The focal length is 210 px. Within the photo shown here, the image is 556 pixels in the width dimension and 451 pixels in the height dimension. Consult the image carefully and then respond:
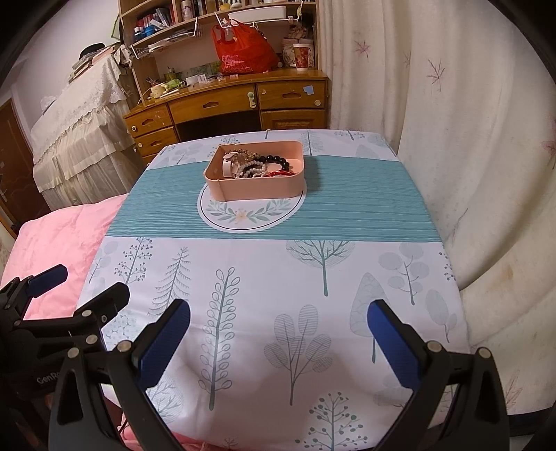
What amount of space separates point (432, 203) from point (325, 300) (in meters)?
0.290

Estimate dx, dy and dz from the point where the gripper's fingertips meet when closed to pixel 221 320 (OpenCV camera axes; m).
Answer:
(-0.073, 0.065, 0.116)

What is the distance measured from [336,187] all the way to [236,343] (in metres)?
0.304

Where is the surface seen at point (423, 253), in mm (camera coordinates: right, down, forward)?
(223, 23, 272)

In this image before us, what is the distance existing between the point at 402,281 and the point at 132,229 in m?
0.485

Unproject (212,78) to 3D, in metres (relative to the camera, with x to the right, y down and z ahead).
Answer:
(-0.390, -0.935, 0.935)

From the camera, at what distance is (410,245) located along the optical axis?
11.17 inches

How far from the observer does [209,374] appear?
0.669 ft

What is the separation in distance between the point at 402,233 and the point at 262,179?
0.241m

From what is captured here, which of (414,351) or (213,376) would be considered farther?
(213,376)

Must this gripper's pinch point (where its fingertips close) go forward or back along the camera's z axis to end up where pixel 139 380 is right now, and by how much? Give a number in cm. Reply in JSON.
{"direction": "back", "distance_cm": 7.7}

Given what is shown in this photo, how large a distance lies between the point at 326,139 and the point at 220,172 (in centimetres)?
27.7

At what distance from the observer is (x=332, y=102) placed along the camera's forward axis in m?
0.792

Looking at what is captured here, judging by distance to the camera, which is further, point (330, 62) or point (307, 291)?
point (330, 62)

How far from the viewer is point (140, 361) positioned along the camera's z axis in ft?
0.188

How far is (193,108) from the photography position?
0.910 metres

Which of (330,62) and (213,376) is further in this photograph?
(330,62)

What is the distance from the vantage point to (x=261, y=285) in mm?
270

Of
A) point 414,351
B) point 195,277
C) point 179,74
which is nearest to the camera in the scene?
point 414,351

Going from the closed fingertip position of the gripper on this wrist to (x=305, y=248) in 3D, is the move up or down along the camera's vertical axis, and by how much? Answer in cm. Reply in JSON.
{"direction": "up", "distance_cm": 2.3}

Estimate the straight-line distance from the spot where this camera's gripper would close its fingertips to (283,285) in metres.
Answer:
0.141

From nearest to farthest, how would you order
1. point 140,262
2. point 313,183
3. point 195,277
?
point 195,277 < point 140,262 < point 313,183

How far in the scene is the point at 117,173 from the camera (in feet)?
3.523

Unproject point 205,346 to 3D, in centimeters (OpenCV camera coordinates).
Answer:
(-8.9, 13.1, 22.6)

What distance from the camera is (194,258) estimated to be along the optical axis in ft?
0.996

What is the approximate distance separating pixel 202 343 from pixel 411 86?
0.566 m

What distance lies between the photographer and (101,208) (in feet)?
2.060
